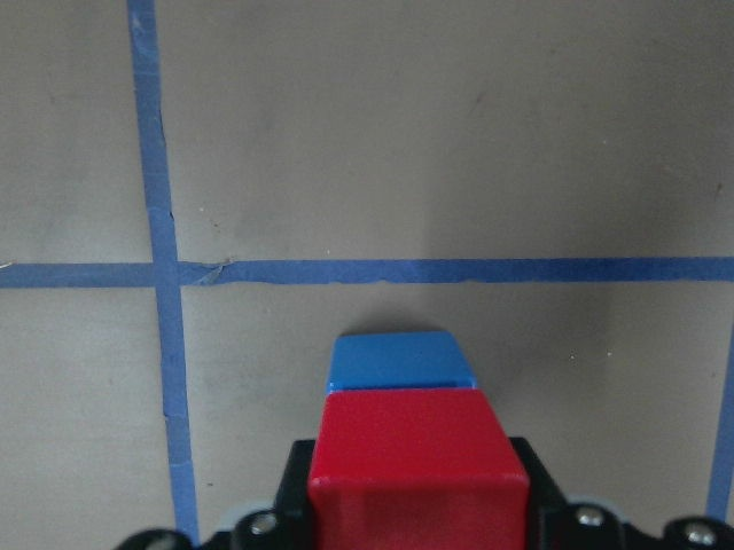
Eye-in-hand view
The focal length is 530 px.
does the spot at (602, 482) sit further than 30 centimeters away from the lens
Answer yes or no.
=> No.
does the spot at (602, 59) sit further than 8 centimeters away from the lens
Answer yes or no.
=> Yes.
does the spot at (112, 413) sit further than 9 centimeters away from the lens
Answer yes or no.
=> Yes.
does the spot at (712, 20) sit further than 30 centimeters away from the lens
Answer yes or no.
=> No.
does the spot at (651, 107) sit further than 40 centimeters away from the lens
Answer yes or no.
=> No.
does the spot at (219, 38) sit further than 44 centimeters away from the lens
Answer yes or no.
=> No.
